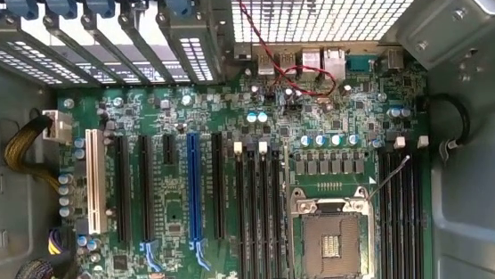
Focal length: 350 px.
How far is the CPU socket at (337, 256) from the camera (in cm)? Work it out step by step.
Real span ≈ 6.5 cm
Endpoints: (301, 258), (374, 255)
Span in pixels = √((374 - 301)² + (258 - 255)²) = 73 px
Distance = focal length · real span / span in pixels = 350 · 6.5 / 73 = 31.2 cm
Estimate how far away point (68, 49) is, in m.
0.219
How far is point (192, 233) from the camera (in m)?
0.292
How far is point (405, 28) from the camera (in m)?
0.241
